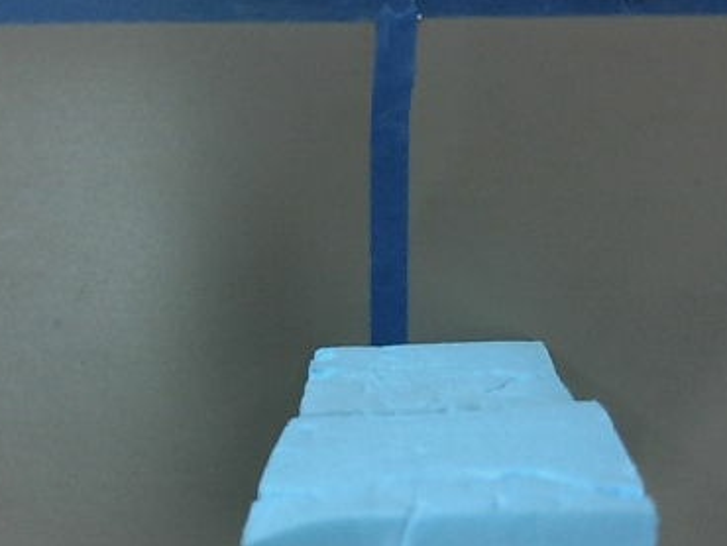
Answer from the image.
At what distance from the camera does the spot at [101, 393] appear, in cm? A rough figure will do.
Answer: 25
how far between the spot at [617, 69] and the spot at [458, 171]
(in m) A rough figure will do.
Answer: 0.05
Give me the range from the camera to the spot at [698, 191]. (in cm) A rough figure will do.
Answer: 23
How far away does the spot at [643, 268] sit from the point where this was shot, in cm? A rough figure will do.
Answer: 24
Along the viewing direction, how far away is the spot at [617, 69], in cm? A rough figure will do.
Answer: 23
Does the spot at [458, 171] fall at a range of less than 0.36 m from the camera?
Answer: yes
